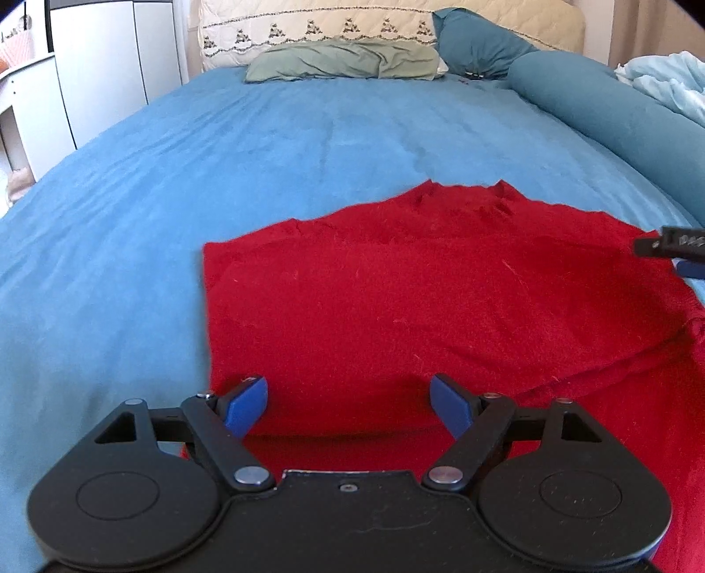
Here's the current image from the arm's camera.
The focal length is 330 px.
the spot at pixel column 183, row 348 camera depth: 165 mm
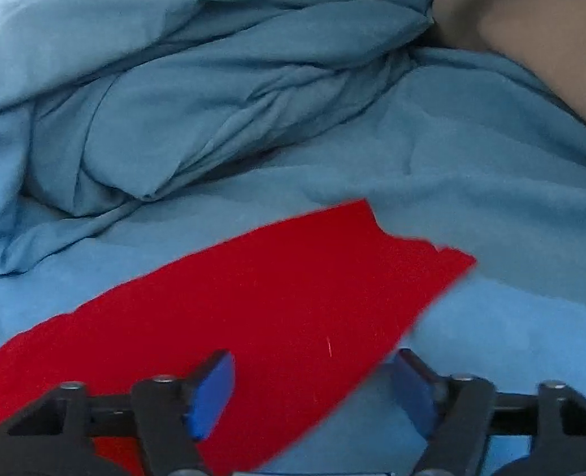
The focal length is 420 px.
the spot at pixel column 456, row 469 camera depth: 56 mm
